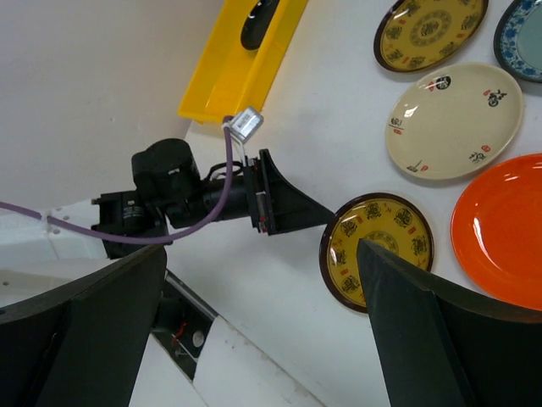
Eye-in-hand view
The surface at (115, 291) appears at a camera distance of 10.2 centimeters.
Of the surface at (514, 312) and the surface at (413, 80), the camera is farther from the surface at (413, 80).
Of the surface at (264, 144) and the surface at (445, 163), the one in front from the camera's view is the surface at (445, 163).
